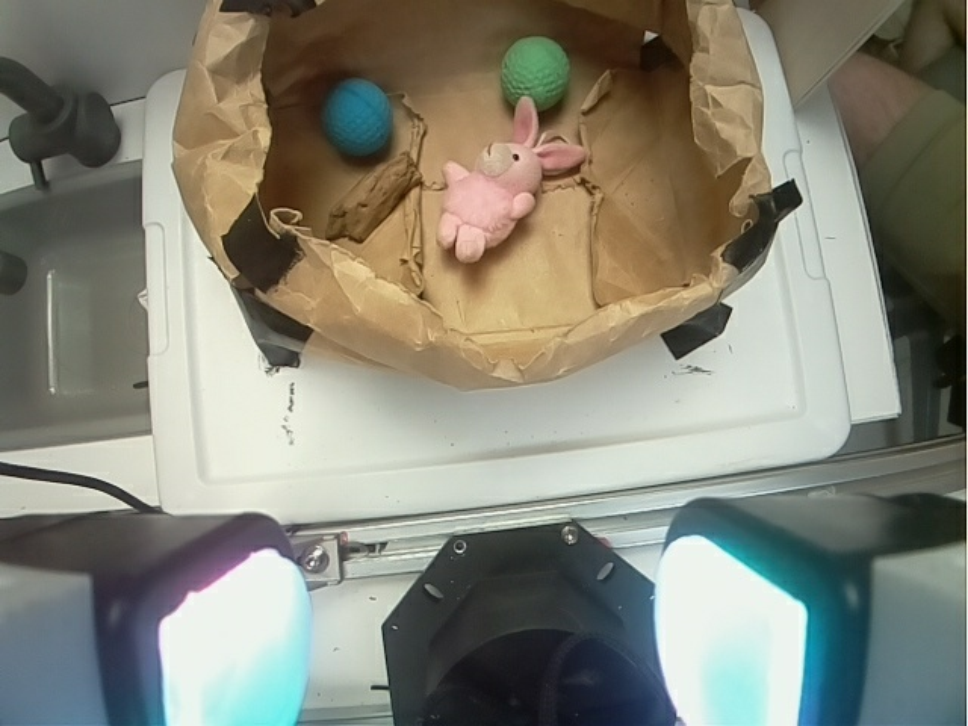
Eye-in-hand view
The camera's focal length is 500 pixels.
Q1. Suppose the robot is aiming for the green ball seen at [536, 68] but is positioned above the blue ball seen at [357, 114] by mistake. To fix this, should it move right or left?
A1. Right

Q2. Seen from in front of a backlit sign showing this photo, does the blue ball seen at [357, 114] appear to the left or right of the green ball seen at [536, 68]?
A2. Left

